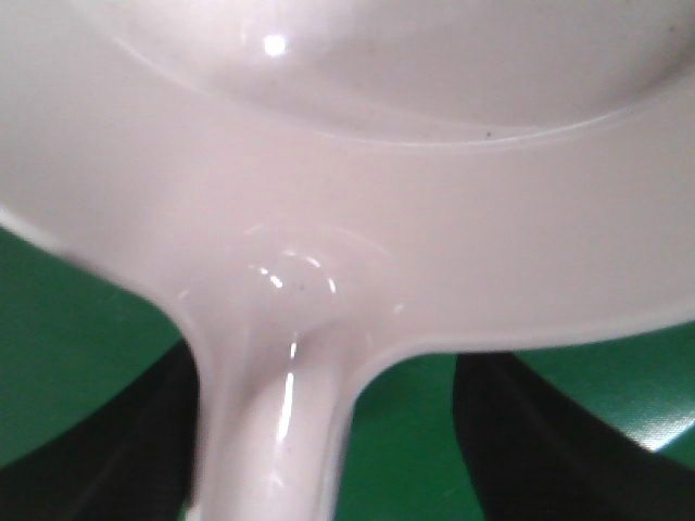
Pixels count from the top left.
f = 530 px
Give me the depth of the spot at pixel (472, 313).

Roughly 4.1 in.

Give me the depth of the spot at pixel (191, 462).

Roughly 4.1 in.

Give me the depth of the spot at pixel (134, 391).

Roughly 3.6 in.

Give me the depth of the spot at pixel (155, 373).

Roughly 3.8 in.

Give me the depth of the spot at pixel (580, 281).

Roughly 4.0 in.

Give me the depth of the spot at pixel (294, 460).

Roughly 3.6 in.

